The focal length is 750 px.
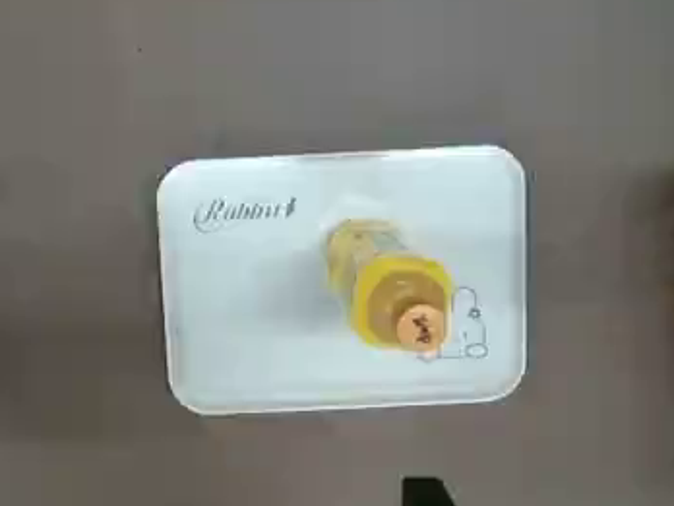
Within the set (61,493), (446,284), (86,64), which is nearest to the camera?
(446,284)

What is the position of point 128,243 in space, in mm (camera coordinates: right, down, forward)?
(-178, -8, 623)

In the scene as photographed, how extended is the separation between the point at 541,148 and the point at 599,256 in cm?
10.7

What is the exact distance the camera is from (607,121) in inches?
25.73

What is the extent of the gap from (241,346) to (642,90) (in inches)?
15.59

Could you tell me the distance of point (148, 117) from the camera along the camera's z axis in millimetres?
607

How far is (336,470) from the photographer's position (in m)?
0.68

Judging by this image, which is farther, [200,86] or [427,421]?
[427,421]

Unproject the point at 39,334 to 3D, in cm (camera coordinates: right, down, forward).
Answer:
(-25.8, 7.1, 62.7)

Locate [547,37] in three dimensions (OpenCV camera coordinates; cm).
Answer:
(17.0, -17.7, 63.6)

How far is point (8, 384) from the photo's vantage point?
63.1 cm

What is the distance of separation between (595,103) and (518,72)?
70mm

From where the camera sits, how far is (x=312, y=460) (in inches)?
26.58

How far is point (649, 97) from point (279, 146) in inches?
12.12

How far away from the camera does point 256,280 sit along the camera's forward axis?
25.18 inches

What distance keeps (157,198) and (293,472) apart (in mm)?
270

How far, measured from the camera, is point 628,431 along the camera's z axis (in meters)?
0.70

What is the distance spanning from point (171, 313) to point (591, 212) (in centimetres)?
36.6

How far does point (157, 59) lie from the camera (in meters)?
0.60

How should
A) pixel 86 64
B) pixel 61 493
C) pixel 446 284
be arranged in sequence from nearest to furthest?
pixel 446 284 < pixel 86 64 < pixel 61 493

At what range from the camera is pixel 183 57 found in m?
0.60

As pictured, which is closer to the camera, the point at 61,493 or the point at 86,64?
the point at 86,64

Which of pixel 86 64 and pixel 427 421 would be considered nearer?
pixel 86 64
